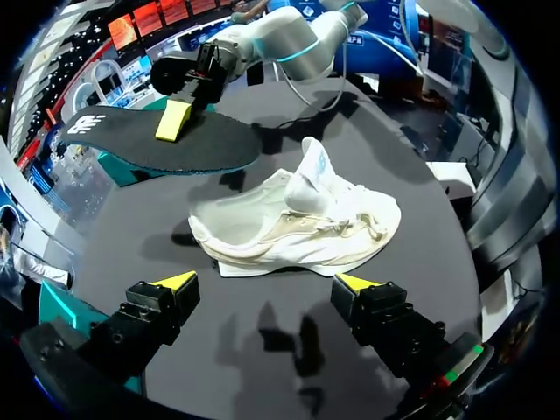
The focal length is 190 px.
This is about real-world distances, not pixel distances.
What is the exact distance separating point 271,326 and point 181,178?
389 millimetres

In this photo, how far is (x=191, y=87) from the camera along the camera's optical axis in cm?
15.6

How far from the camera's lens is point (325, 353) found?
0.18 metres

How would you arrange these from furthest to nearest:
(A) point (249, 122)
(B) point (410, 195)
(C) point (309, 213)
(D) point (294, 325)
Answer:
(A) point (249, 122)
(B) point (410, 195)
(D) point (294, 325)
(C) point (309, 213)

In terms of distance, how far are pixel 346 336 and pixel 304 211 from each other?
0.18 metres

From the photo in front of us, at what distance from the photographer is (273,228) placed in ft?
0.60

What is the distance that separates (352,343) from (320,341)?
4.3 cm

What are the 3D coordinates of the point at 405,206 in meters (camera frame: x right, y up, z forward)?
(0.244, 0.003, 0.278)

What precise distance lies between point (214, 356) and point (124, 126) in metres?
0.31

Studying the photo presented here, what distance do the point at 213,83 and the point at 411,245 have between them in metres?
0.37

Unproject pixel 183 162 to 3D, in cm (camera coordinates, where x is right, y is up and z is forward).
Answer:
(-7.6, 3.9, 14.1)

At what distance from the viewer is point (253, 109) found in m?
0.58

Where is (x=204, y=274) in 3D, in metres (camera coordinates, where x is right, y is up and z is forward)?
(-0.110, -0.106, 0.270)

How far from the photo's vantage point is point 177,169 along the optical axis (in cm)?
13.6

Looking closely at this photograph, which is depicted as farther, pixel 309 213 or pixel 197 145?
pixel 309 213

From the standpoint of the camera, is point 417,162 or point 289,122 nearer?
point 417,162

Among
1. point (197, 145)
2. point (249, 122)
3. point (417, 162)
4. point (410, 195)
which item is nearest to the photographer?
point (197, 145)

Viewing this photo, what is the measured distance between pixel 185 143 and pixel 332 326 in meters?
0.27

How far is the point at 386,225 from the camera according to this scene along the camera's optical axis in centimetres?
21.4

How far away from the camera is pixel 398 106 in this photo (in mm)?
1981

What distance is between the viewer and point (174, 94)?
0.14 meters

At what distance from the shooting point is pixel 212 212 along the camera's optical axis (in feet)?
0.69

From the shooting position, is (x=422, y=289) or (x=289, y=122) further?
(x=289, y=122)
